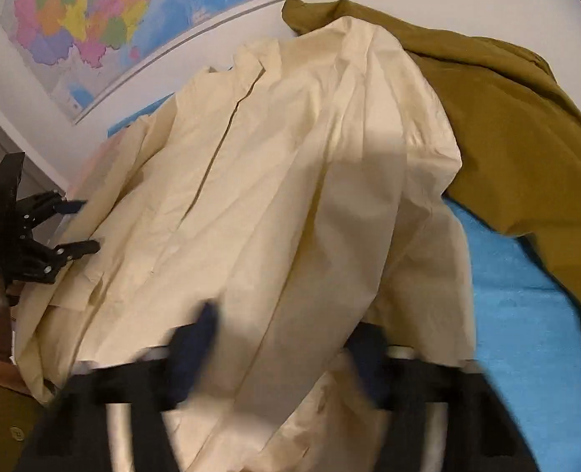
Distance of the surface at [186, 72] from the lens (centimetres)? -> Approximately 42.3cm.
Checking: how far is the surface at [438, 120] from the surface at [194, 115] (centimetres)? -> Approximately 32.8cm.
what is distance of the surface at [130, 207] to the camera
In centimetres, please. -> Approximately 28.5cm.
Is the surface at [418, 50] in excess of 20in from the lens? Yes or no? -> No.
